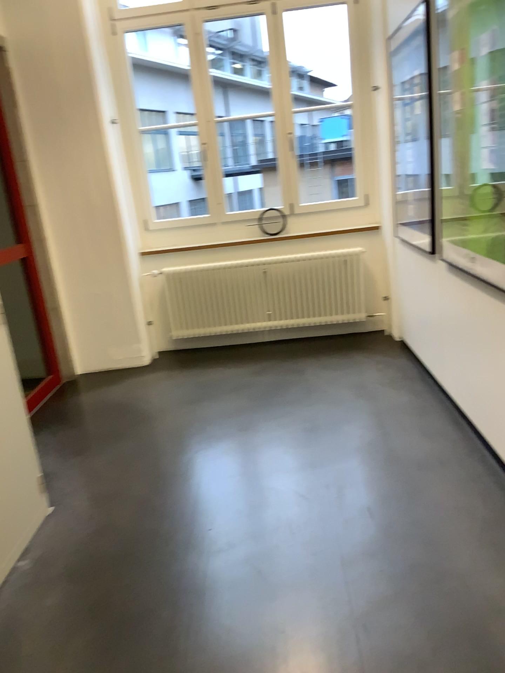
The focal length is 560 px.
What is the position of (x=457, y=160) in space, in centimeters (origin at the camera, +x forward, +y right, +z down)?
(247, 91, -75)

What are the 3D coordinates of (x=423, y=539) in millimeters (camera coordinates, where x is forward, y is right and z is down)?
(2113, 651, 793)

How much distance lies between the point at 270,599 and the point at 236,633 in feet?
0.58

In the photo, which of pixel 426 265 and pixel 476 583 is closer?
pixel 476 583

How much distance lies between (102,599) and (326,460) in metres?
1.23

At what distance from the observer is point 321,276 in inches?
179

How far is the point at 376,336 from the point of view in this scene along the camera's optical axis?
15.0ft

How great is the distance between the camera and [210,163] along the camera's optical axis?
179 inches

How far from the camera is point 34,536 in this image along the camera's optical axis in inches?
93.7

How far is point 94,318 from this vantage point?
172 inches

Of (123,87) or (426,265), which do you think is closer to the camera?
(426,265)

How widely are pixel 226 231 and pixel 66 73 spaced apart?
1658 mm

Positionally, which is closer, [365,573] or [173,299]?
[365,573]

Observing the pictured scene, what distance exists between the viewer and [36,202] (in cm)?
412

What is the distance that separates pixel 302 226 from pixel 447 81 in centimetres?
192

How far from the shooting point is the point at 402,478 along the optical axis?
8.28ft

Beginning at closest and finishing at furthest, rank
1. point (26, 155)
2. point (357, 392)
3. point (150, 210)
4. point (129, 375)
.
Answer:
1. point (357, 392)
2. point (26, 155)
3. point (129, 375)
4. point (150, 210)

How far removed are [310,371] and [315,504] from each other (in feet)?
5.51

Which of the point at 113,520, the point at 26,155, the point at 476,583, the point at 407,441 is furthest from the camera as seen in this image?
the point at 26,155

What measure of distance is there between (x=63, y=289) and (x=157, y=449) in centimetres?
178

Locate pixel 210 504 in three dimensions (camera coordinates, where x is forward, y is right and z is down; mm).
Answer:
(2504, -183, 787)

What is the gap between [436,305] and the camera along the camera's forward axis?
310 cm

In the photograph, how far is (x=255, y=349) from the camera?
463 cm
